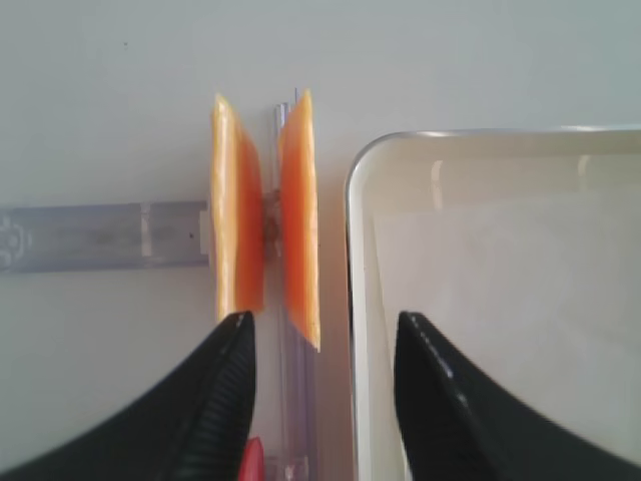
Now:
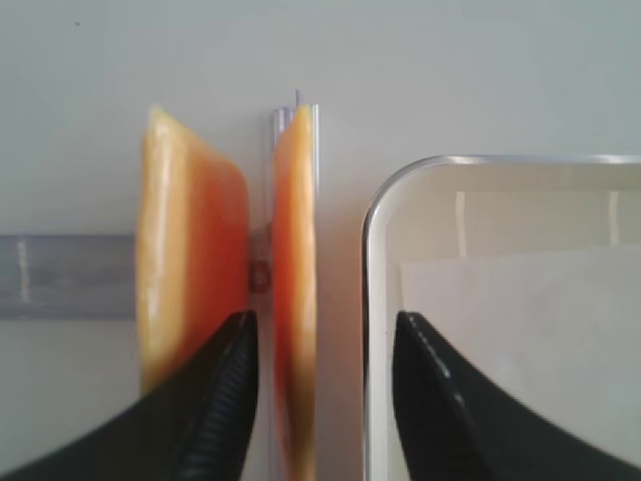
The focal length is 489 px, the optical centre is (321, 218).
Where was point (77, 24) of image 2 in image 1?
[124, 44]
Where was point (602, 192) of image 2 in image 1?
[518, 160]
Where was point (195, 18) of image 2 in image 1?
[215, 38]
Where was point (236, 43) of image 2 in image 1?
[246, 56]
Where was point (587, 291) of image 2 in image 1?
[509, 232]
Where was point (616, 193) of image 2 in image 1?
[528, 160]
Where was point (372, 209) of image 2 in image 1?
[350, 175]
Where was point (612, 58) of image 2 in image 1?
[521, 62]
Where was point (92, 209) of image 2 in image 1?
[140, 184]
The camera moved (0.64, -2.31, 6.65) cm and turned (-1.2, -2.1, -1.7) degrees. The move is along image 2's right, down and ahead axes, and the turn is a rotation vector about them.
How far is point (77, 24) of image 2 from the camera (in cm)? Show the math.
Match in image 1: (124, 44)
Lens distortion: small
With the camera's turn undone = (124, 44) rotated by (1.2, 2.1, 1.7) degrees = (148, 29)
Disparity in x = 148 − 77 = 71 px
Pixels from centre = 148 − 321 = -173 px
Depth = (focal length × move right − pixels from centre × move ahead) ÷ disparity = (489 × 0.64 − (-173) × 6.65) ÷ 71 = (312.96 − (-1150.45)) ÷ 71 = 1463.41 ÷ 71 = 20.6 cm
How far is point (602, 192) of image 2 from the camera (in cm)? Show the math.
Match in image 1: (518, 160)
Lens distortion: small
With the camera's turn undone = (518, 160) rotated by (1.2, 2.1, 1.7) degrees = (542, 155)
Disparity in x = 542 − 602 = -60 px
Pixels from centre = 542 − 321 = 221 px
Depth = (focal length × move right − pixels from centre × move ahead) ÷ disparity = (489 × 0.64 − 221 × 6.65) ÷ (-60) = (312.96 − 1469.65) ÷ (-60) = -1156.69 ÷ (-60) = 19.3 cm
